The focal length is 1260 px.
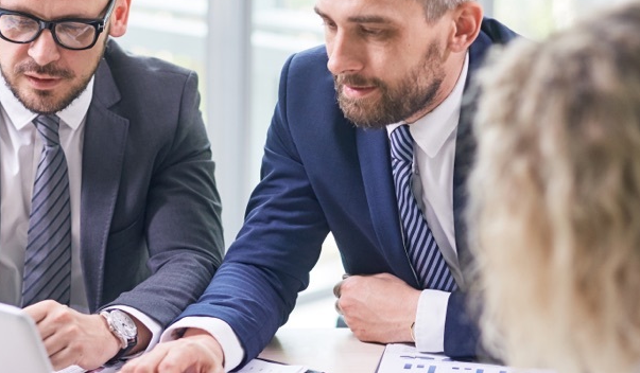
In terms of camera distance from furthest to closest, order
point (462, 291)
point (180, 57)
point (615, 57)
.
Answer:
point (180, 57), point (462, 291), point (615, 57)

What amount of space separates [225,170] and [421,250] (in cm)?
187

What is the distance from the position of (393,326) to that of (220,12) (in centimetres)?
209

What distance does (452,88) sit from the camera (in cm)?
232

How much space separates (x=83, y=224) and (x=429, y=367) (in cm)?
74

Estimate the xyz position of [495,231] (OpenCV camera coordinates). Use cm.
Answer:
(16, 4, 113)

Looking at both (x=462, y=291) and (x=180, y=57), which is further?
(x=180, y=57)

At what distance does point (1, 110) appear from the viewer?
7.62 feet

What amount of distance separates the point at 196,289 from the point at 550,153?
4.03 feet

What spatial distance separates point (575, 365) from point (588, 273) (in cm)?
14

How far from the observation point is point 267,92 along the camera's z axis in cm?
428

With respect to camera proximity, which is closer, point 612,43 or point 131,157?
point 612,43

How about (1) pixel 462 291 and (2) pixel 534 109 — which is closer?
(2) pixel 534 109

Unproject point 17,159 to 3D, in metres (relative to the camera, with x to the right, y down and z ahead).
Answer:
(-0.56, -0.05, 2.33)

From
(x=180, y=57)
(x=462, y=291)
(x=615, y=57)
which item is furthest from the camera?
(x=180, y=57)

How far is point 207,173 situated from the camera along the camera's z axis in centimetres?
245

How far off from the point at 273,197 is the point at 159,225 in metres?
0.22

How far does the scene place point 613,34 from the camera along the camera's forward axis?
3.52ft

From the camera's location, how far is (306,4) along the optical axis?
435 centimetres

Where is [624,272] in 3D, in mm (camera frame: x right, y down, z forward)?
(253, 72, 1048)

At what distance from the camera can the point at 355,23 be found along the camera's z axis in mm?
2182

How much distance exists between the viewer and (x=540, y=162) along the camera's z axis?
1077mm

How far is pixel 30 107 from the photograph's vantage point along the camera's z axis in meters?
2.27
